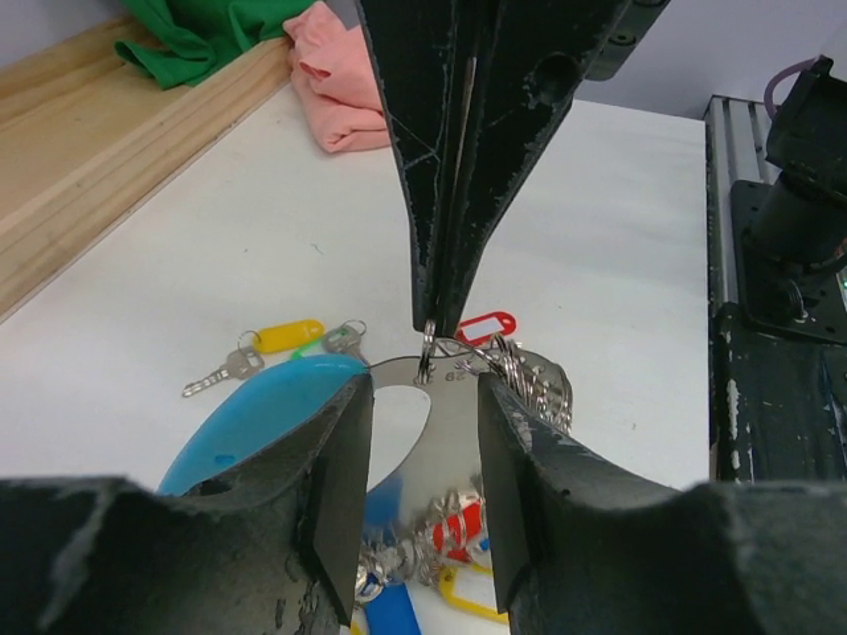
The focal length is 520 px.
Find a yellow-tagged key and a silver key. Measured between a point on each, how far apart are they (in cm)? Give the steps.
Yellow-tagged key: at (281, 338), depth ≈ 35.4 cm
Silver key: at (245, 363), depth ≈ 34.2 cm
Offset across the image ≈ 2.6 cm
Depth offset = 35.4 - 34.2 = 1.2 cm
Total distance = sqrt(offset across the image^2 + depth offset^2) = sqrt(2.6^2 + 1.2^2) = 2.9 cm
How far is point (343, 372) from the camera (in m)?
0.139
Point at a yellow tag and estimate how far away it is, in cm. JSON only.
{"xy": [466, 588], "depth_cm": 25.0}
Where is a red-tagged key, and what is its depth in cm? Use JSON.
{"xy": [474, 331], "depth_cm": 36.4}
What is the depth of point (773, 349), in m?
0.356
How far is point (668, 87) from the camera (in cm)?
64.6
